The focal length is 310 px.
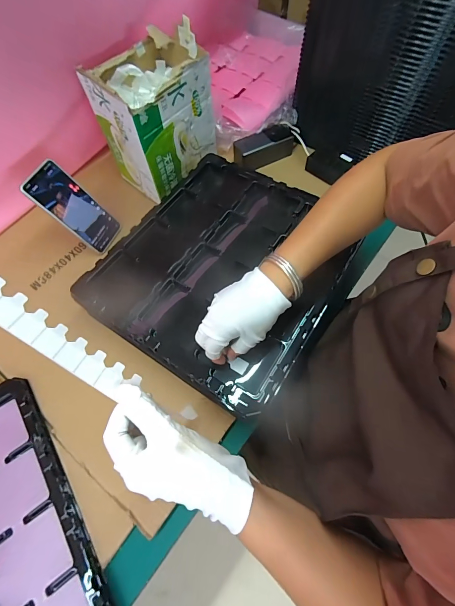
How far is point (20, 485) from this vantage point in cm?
42.7

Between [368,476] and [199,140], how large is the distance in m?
0.61

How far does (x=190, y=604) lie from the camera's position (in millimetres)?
1013

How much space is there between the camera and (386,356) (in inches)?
11.93

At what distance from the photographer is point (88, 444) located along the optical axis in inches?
18.04

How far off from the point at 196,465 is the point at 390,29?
907 mm

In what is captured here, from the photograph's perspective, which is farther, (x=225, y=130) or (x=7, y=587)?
(x=225, y=130)

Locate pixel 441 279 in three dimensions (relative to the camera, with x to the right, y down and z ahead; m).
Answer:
(0.186, -0.021, 0.261)

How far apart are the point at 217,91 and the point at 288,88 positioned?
0.574 ft

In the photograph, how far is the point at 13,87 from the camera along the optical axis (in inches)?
20.63

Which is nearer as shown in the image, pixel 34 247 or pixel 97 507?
pixel 97 507

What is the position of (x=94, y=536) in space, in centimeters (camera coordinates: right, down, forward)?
(-16.6, 29.1, 40.2)

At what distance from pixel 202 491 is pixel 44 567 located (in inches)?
11.29

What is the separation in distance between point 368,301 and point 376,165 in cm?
17.8

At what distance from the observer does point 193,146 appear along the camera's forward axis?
605 millimetres

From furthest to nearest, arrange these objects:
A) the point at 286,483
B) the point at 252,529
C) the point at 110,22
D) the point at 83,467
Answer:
the point at 110,22 > the point at 286,483 > the point at 83,467 > the point at 252,529

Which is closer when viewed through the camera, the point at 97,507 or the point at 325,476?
the point at 325,476

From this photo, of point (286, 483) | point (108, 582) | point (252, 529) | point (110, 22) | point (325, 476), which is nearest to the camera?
point (252, 529)

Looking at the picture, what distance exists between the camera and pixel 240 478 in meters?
0.27

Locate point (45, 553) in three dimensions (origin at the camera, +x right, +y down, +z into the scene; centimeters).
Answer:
(-22.3, 30.6, 39.7)

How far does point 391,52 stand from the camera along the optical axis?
68.2 cm

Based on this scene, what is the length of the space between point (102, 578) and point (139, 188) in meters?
0.64

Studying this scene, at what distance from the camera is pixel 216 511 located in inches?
10.57
